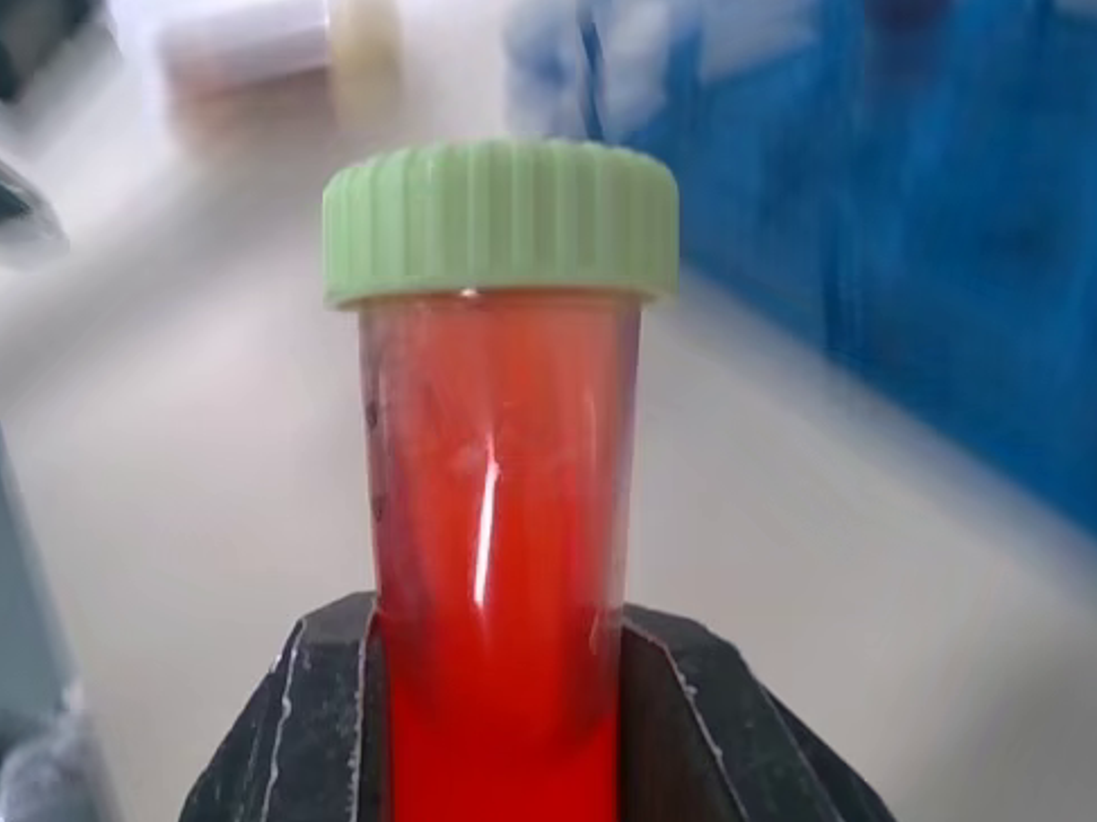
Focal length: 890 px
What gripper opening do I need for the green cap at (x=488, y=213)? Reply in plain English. In reality, the green cap at (x=488, y=213) is 1.1cm wide.
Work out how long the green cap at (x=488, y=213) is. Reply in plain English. The actual length of the green cap at (x=488, y=213) is close to 3.0cm.
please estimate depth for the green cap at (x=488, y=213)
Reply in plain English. The green cap at (x=488, y=213) appears at a camera distance of 6.9cm.
